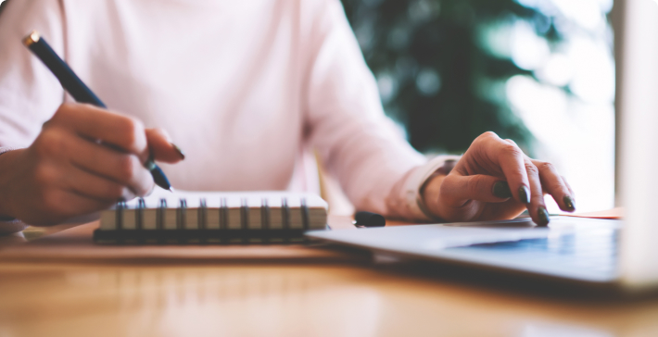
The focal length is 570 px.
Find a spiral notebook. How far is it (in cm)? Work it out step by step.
Pixel: (212, 218)
Edge pixels: (101, 222), (325, 213)
Size in pixels = sqrt((325 - 101)^2 + (222 - 213)^2) = 224 px
Physical size ≈ 13.3 cm
Distance = focal length * physical size / size in pixels = 570 * 13.3 / 224 = 33.8 cm
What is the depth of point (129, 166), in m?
0.347
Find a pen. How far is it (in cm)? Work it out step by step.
Pixel: (79, 90)
Edge pixels: (29, 36), (171, 190)
Size in pixels = sqrt((171 - 29)^2 + (190 - 36)^2) = 209 px
Physical size ≈ 13.6 cm
Distance = focal length * physical size / size in pixels = 570 * 13.6 / 209 = 37.1 cm
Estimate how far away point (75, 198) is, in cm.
36.0
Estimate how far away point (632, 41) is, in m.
0.186
